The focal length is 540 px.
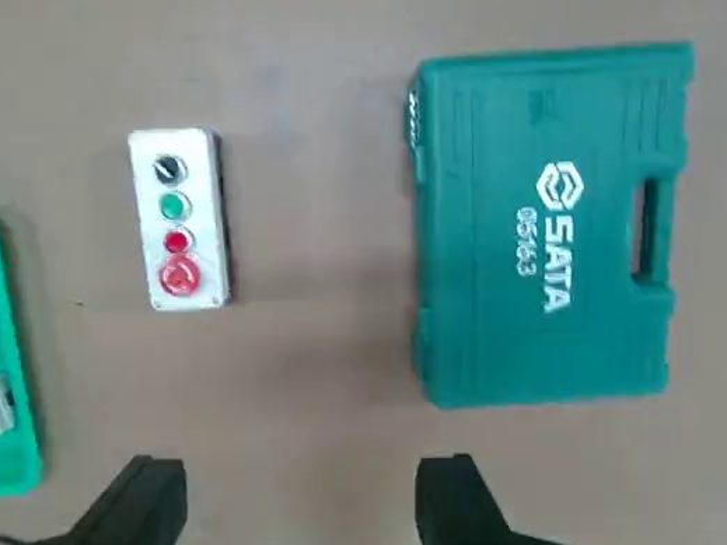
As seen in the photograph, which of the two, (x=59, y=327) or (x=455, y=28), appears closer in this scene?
(x=455, y=28)

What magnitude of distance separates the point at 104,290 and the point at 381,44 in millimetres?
395

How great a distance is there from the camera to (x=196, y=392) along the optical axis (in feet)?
2.021

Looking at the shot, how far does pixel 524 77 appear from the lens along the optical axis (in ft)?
1.646

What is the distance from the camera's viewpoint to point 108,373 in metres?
0.605

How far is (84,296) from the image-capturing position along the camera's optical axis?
58.6 cm

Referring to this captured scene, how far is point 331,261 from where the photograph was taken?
23.37 inches

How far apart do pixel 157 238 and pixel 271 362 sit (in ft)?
0.633

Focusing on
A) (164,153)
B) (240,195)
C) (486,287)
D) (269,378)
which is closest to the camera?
(164,153)

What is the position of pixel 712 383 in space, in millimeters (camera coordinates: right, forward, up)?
(415, 654, -132)

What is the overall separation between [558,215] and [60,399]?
58.2cm

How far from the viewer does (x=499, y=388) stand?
557 mm

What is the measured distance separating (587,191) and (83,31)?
51.6 centimetres

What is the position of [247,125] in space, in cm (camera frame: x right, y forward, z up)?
(-12.0, 56.0, 15.1)

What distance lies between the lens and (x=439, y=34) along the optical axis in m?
0.555

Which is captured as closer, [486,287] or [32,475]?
[486,287]

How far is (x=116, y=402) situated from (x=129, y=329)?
0.092 meters

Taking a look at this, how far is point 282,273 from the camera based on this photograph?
593 millimetres

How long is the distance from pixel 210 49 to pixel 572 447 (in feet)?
1.994

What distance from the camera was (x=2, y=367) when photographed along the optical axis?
0.592 meters

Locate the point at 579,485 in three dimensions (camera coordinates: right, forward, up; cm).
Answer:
(26.8, 67.1, -26.5)

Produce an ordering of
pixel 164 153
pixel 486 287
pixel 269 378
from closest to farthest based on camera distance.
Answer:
pixel 164 153
pixel 486 287
pixel 269 378

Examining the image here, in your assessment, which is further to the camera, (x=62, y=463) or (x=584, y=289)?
(x=62, y=463)
